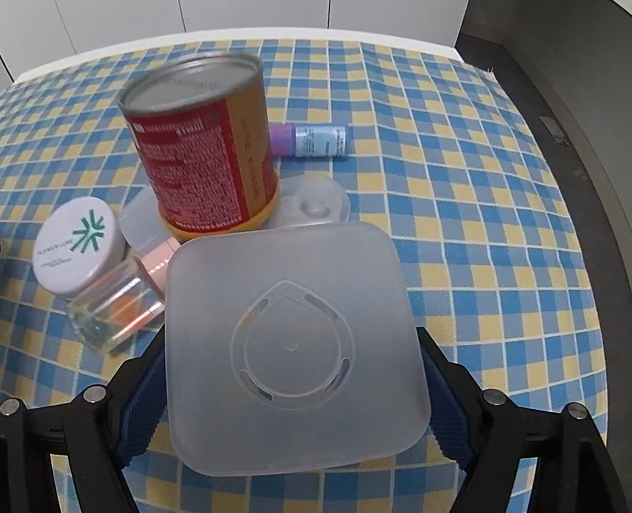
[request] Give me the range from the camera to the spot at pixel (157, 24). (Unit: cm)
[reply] 77.7 centimetres
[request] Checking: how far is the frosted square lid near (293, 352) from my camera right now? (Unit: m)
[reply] 0.093 metres
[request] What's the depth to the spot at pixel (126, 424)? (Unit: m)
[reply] 0.061 metres
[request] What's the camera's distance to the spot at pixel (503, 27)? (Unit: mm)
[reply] 1207 millimetres
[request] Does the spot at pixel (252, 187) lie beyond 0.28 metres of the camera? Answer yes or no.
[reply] no
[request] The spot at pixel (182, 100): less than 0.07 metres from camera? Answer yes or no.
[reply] no
